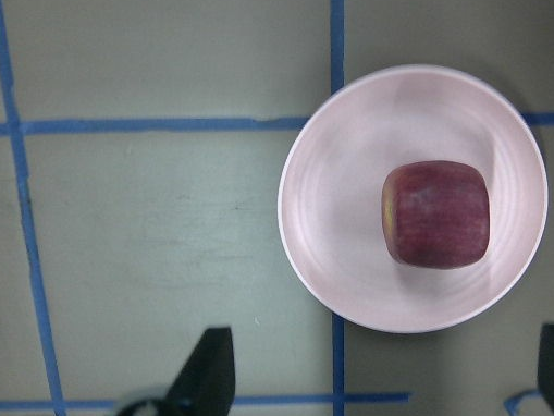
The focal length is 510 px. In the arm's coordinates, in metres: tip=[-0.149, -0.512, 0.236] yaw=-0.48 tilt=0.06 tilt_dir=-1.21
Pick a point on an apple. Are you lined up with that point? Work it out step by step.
Apple: at (434, 202)
Going straight down, the gripper lands at: (356, 184)
Gap right in the image ~ 0.047 m
Gap up in the image ~ 0.001 m
Image right, in the arm's axes = (cos(yaw), sin(yaw)) = (cos(-0.48), sin(-0.48)) = (0.887, -0.462)
Image up, in the arm's axes = (-sin(yaw), cos(yaw)) = (0.462, 0.887)
Move = gap right * image right + gap up * image up = 0.047 * (0.887, -0.462) + 0.001 * (0.462, 0.887) = (0.042, -0.021) m
New position = tip + move = (-0.149, -0.512) + (0.042, -0.021) = (-0.107, -0.533) m
Distance to move = sqrt(0.042**2 + (-0.021)**2) = 0.047 m
Lined up (within 0.02 m)? 0.047 >= 0.02, so no
